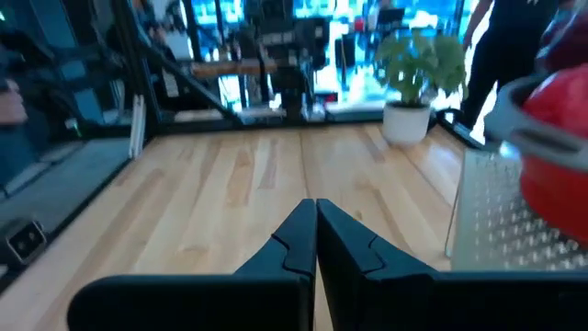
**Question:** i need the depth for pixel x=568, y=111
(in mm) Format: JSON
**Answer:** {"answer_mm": 165}

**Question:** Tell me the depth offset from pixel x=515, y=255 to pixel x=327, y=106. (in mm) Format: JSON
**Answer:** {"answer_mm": 644}

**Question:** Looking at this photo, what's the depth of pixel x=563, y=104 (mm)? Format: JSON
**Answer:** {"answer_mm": 168}

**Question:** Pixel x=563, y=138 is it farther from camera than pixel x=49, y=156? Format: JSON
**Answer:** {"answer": false}

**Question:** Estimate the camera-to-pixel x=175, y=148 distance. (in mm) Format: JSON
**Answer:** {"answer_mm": 703}

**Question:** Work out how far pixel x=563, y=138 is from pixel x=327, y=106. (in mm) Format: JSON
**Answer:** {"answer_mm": 699}

